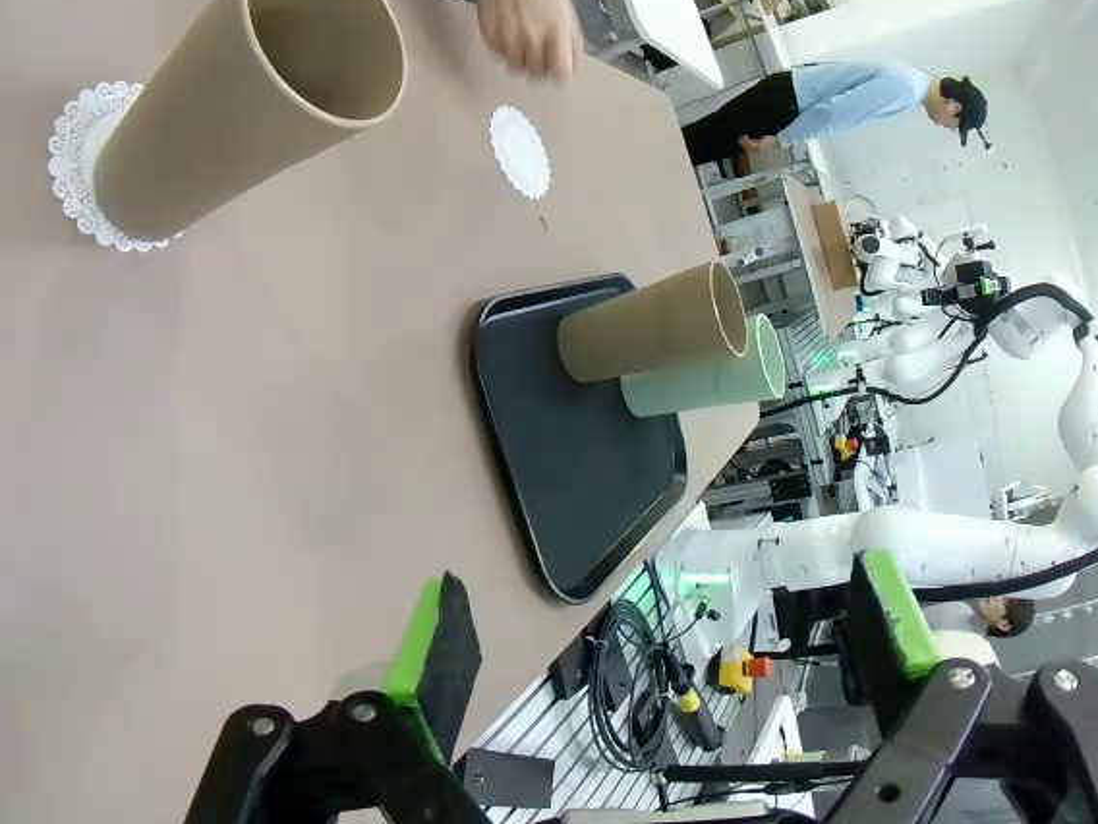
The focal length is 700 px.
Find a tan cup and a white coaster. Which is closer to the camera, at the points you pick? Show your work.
Tan cup: at (217, 142), depth ≈ 23.1 cm
White coaster: at (522, 157), depth ≈ 66.2 cm
Depths: 23.1 < 66.2
Closer: tan cup
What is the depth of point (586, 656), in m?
0.802
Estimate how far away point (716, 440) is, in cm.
96.4
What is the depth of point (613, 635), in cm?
86.0
